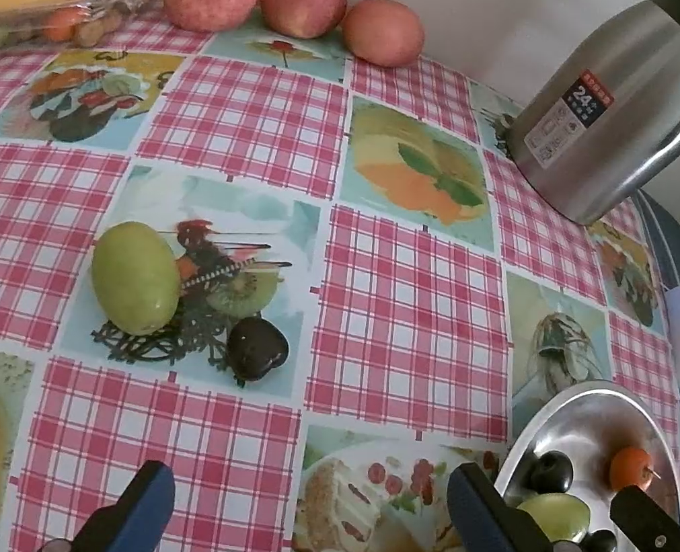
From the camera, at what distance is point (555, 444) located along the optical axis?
21.5 centimetres

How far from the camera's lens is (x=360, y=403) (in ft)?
0.622

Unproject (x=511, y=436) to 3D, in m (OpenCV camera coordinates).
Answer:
(0.101, 0.087, 0.210)

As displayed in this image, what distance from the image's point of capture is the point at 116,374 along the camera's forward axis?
15.9cm

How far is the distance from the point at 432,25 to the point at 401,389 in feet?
1.179

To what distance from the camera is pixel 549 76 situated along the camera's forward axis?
1.269 ft

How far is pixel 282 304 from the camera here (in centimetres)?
20.0

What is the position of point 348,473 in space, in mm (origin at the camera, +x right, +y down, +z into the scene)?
(5, 89, 172)

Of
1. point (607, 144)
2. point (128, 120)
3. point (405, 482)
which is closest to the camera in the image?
point (405, 482)

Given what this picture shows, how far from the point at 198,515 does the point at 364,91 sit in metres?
0.309

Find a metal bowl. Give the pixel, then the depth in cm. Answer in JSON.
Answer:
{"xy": [657, 436], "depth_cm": 21.9}

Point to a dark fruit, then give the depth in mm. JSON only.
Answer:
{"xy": [257, 349], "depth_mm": 167}

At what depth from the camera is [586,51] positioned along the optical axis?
259 mm

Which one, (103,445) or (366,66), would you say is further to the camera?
(366,66)

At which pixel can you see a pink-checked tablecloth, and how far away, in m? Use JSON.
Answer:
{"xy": [224, 107], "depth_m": 0.252}

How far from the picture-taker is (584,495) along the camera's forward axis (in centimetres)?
20.9

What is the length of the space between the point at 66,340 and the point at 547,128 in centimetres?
36.9

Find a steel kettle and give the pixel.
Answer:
(629, 107)

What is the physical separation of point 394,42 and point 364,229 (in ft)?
0.639

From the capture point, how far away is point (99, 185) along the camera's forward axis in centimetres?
20.0

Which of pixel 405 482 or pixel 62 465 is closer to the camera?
pixel 62 465

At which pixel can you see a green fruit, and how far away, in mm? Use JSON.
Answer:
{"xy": [132, 276], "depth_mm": 149}
